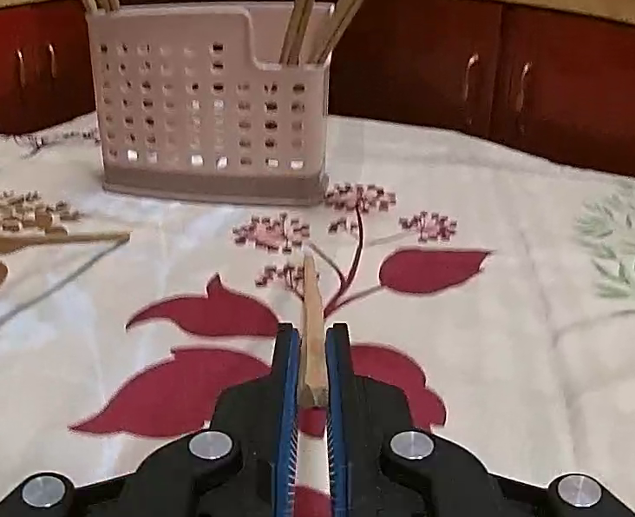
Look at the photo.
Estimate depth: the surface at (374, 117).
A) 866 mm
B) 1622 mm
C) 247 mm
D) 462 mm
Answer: A) 866 mm
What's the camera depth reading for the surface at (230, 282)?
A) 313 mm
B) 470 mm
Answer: A) 313 mm
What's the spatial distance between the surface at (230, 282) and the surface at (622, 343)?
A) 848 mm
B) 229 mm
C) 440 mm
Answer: B) 229 mm
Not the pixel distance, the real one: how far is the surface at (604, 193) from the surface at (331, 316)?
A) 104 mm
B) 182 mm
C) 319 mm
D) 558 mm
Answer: C) 319 mm
